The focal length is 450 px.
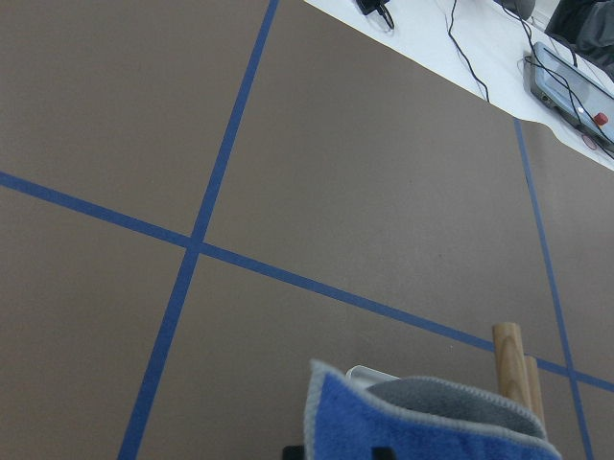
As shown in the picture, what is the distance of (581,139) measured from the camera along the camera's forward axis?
1.02 metres

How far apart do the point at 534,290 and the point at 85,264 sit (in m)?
0.45

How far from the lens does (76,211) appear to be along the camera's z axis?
31.4 cm

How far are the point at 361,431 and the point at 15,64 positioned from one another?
36.9 centimetres

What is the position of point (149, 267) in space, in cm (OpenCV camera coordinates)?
(-11.3, 2.5, 31.8)

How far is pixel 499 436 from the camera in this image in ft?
0.70

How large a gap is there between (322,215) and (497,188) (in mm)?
276

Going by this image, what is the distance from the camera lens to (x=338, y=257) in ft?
1.30

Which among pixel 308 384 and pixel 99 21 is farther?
pixel 99 21

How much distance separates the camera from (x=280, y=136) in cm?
44.0

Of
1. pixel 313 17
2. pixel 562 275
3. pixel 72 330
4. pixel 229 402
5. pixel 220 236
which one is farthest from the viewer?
pixel 313 17

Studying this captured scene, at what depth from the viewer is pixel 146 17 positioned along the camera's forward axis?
439 millimetres

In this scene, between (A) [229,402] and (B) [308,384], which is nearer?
(A) [229,402]

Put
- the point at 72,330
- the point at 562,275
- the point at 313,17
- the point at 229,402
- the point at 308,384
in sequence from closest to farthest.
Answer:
the point at 72,330, the point at 229,402, the point at 308,384, the point at 562,275, the point at 313,17

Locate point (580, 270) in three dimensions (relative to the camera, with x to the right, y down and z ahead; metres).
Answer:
(0.343, 0.048, 0.559)

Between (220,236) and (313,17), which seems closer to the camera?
(220,236)

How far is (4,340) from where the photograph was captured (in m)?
0.26

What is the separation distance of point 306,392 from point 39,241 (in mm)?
210

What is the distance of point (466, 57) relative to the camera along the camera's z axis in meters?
0.96

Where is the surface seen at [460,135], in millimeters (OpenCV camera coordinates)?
(203, -129, 590)

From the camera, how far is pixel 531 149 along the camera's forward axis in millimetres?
657

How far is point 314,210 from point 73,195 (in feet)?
0.65

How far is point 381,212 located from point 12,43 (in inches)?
13.86
